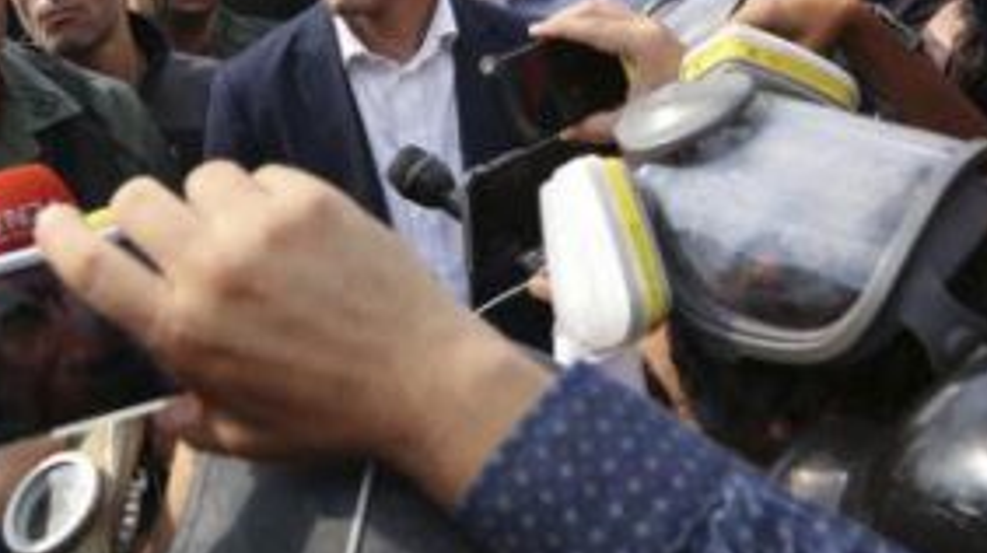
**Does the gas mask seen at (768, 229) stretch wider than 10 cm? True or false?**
True

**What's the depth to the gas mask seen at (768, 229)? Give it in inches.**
50.2 in

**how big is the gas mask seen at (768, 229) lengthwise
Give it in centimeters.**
28.9 cm

